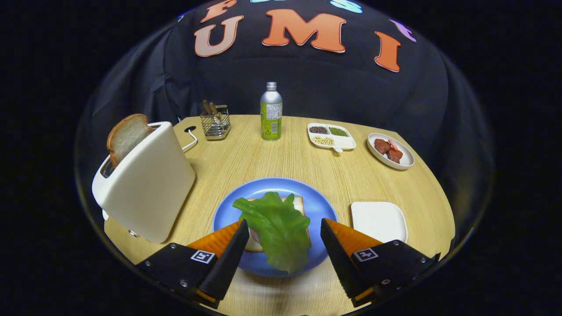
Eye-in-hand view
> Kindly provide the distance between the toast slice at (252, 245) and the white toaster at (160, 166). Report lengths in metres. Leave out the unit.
0.196
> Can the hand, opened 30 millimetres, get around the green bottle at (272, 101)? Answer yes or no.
no
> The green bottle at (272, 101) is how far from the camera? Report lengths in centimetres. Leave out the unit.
35.4
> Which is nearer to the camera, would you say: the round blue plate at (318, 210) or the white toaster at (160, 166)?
white toaster
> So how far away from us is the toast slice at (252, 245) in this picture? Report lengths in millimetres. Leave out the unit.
174
